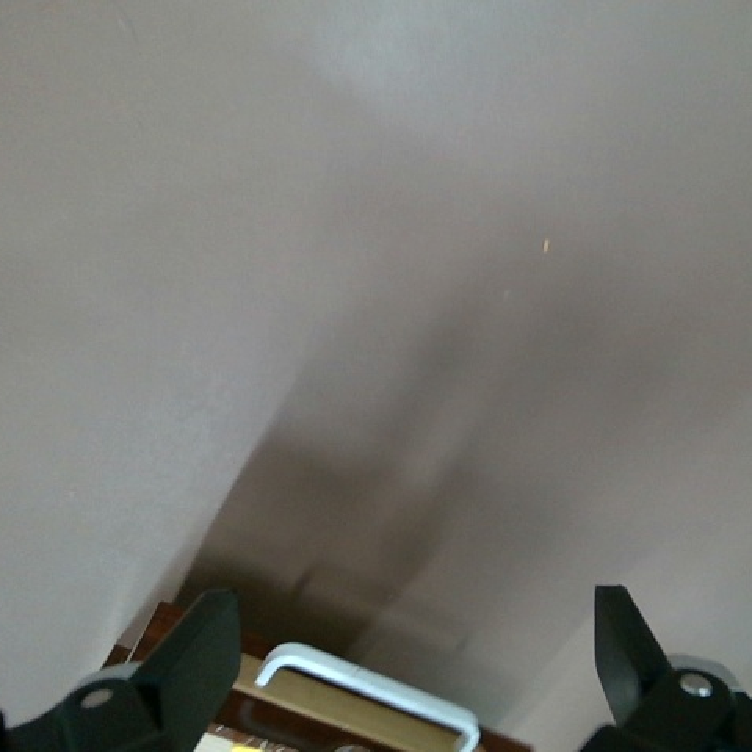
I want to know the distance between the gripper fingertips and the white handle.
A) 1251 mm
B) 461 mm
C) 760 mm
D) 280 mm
D) 280 mm
